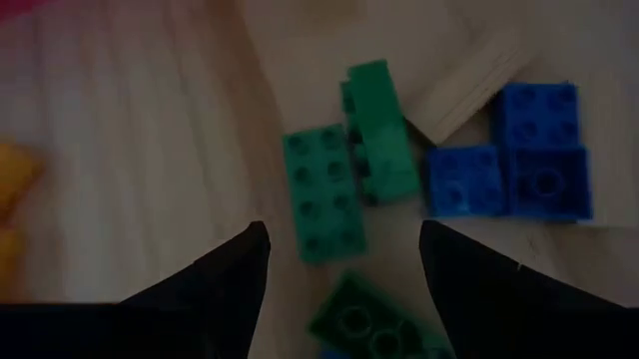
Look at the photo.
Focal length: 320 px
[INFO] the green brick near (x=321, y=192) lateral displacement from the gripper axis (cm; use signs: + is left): 1.0
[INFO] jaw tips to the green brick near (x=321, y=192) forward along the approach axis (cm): 4.2
